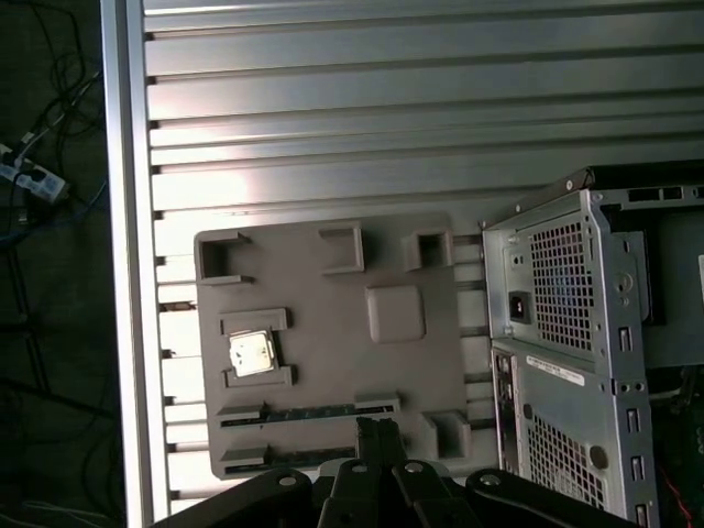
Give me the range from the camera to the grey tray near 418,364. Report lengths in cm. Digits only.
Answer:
37
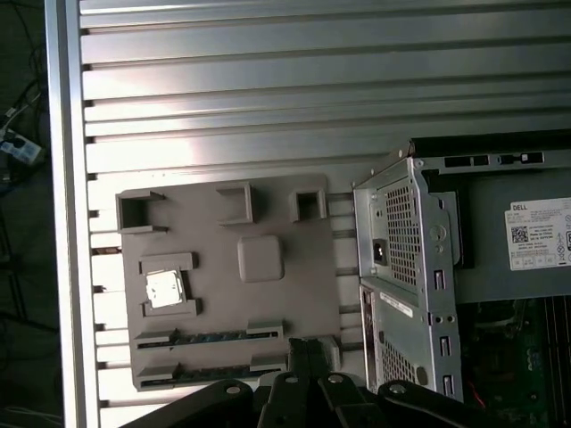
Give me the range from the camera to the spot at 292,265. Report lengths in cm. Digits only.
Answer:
37
